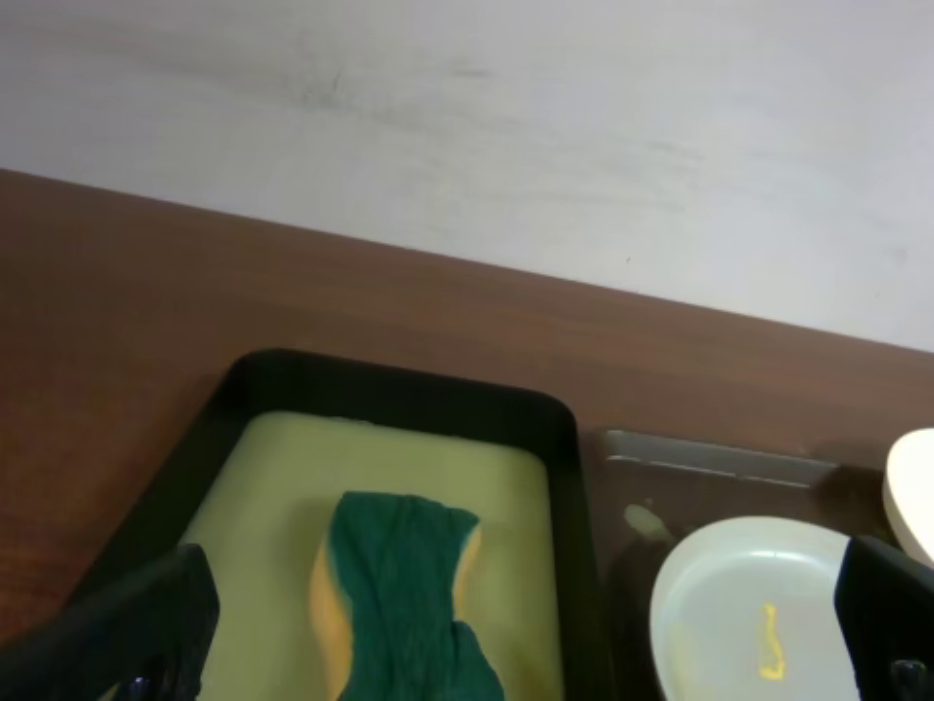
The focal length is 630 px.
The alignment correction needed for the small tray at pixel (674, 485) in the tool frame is 8.9 cm to the right and 17.5 cm down.
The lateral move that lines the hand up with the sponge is 4.6 cm to the left.
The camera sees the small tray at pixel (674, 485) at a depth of 39.2 cm.
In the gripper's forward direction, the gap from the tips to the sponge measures 8.7 cm.
